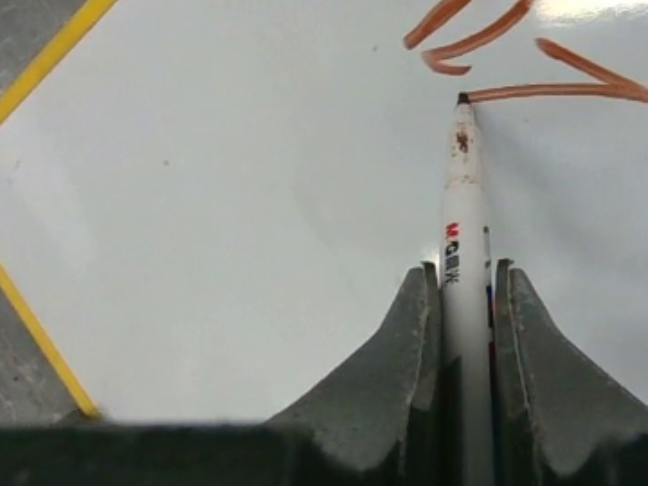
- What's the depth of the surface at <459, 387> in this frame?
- 3.7 in
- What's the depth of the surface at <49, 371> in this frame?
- 13.5 in
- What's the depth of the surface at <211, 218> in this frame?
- 9.7 in
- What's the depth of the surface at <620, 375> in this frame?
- 7.3 in
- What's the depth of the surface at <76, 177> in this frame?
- 10.6 in
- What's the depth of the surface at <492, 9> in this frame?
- 6.8 in
